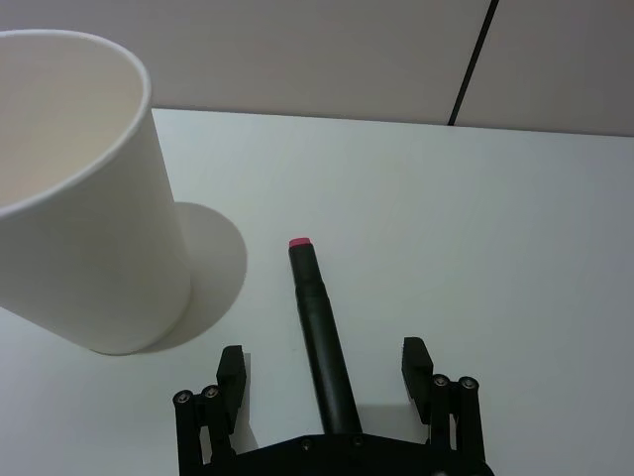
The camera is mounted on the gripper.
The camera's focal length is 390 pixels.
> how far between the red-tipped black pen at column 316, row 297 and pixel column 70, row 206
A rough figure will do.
12 cm
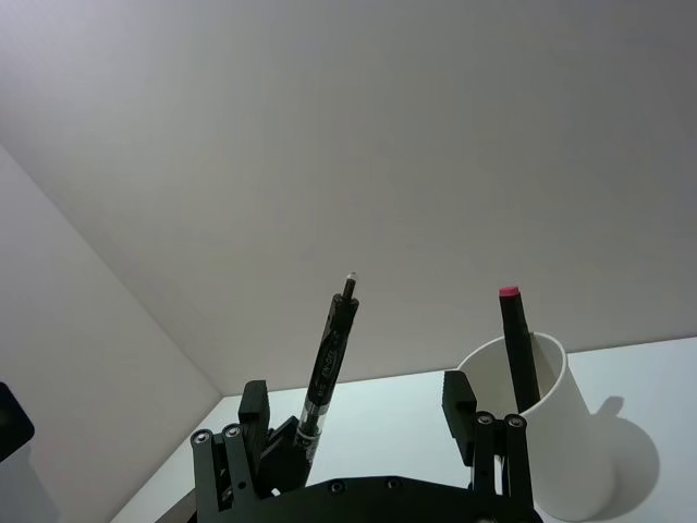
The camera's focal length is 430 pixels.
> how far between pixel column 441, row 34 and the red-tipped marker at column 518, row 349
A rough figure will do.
24 cm
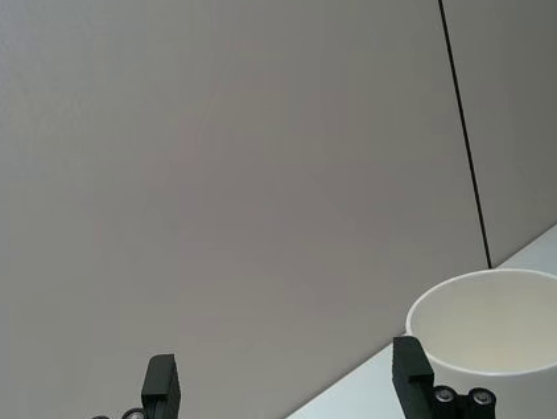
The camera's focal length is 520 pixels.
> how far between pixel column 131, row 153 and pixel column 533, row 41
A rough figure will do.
40 cm
